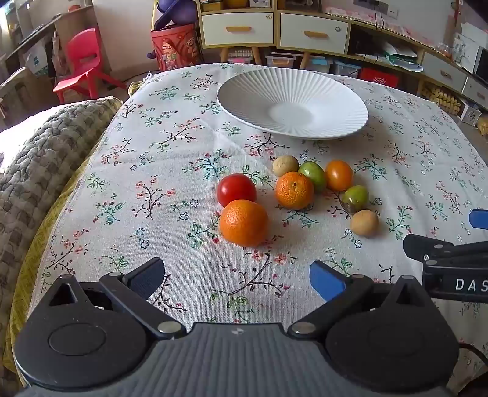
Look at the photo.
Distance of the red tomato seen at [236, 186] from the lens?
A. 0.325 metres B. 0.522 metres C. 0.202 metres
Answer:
C.
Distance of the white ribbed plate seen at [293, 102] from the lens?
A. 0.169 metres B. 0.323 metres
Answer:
B.
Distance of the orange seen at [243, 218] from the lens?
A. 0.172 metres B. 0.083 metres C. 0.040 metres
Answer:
A.
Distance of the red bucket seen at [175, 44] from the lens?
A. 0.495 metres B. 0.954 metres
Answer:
B.
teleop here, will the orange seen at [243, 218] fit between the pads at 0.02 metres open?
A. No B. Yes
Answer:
A.
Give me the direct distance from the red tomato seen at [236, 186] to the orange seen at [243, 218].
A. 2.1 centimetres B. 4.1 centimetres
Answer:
B.
